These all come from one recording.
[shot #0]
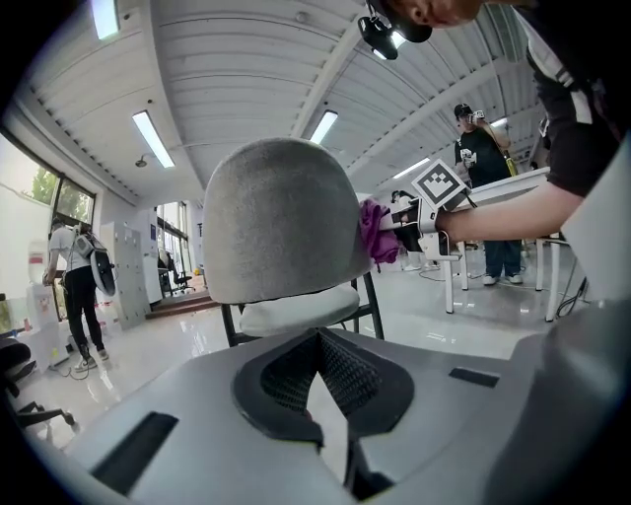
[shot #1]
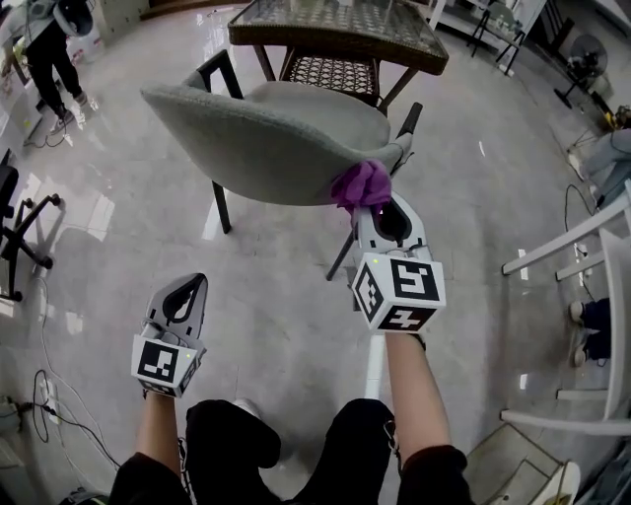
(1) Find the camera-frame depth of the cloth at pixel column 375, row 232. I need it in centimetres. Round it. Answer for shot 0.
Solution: 31 centimeters.
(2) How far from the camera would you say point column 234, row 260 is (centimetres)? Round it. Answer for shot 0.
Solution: 25 centimeters.
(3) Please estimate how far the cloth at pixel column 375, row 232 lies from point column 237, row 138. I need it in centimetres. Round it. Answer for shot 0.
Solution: 320 centimeters.
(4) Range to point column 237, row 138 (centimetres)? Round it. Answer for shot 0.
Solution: 215 centimeters.
